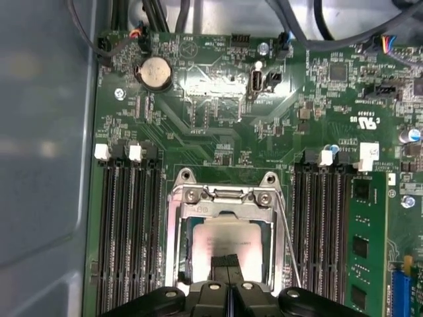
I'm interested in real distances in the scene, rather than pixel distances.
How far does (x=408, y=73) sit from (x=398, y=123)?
0.036 m

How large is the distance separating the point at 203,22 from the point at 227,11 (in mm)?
20

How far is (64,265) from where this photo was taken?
0.487 ft

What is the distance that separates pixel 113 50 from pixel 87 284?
148mm

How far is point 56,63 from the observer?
0.134 m

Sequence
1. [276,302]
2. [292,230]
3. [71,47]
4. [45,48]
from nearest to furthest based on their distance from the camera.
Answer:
[276,302]
[45,48]
[71,47]
[292,230]

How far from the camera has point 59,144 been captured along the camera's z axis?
0.457 ft

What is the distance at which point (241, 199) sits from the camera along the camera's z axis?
0.545 feet

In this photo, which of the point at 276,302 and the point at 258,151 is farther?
the point at 258,151

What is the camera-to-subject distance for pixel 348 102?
0.577 feet

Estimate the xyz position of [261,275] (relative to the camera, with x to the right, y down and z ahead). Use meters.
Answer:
(0.032, 0.071, 0.161)

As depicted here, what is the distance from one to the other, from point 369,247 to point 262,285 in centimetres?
7.6

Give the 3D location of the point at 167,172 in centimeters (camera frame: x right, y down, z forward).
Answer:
(-2.8, 0.7, 17.2)

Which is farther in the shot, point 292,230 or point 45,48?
point 292,230

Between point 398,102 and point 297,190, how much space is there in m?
0.093

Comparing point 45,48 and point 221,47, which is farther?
point 221,47

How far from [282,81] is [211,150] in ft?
0.217

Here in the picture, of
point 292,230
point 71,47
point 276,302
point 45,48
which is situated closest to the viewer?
point 276,302

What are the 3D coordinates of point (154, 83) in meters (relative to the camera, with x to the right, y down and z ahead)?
(-0.036, -0.051, 0.169)

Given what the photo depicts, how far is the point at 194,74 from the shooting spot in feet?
0.576

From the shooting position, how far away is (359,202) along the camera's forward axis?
15.7cm

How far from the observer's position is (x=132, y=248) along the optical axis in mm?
167

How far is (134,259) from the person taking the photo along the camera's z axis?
16.8 cm
